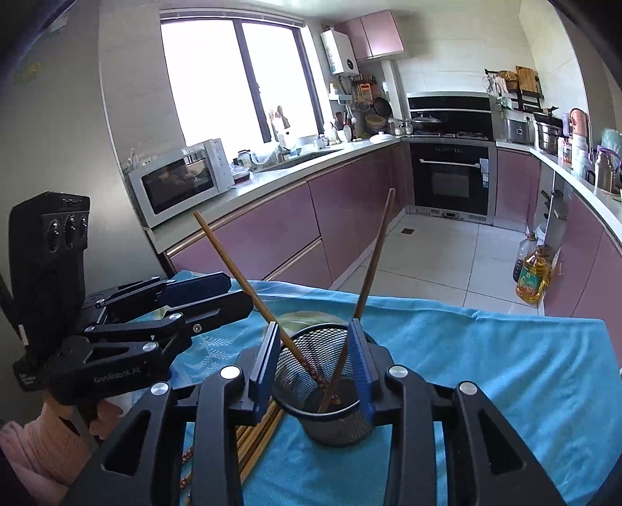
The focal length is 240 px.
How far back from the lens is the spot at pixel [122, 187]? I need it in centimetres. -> 44.0 centimetres
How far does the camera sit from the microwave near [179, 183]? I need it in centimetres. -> 79.9 centimetres
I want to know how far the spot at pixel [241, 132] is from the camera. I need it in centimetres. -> 146.6 centimetres
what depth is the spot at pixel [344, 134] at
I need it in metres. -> 1.979 metres
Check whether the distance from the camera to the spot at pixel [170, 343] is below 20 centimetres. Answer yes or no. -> yes
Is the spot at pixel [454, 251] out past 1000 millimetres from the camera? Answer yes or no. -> yes
